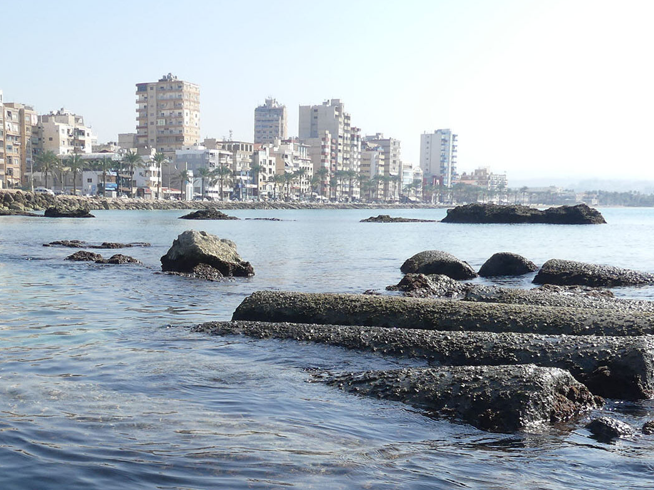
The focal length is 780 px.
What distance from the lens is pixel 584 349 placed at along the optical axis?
922 cm

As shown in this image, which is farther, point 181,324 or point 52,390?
point 181,324

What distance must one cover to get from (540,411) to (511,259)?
1640cm

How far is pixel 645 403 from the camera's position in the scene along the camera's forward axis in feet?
28.4

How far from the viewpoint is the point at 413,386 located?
809cm

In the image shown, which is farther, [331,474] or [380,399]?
[380,399]

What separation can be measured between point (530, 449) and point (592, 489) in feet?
2.95

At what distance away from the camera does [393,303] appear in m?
12.0

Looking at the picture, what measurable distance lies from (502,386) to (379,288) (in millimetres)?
12206

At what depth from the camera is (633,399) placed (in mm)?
8765

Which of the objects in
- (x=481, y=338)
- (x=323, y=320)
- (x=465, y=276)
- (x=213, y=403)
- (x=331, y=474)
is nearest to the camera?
(x=331, y=474)

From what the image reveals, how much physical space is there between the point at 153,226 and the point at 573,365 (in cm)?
5411

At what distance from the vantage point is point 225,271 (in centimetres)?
2226

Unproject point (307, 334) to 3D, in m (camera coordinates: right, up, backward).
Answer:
(-0.30, -1.30, -11.35)

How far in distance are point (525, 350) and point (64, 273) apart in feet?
51.2

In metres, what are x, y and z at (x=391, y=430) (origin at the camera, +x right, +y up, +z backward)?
(0.56, -1.65, -6.98)

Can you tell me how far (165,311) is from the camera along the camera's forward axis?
14.6m

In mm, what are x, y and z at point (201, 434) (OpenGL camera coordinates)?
(-1073, -1628, -6541)

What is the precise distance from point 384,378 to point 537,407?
1676mm

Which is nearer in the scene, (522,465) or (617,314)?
(522,465)

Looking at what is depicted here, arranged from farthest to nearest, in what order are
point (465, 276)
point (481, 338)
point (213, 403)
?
point (465, 276)
point (481, 338)
point (213, 403)

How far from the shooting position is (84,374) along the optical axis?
871cm

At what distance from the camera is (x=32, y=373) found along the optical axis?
340 inches
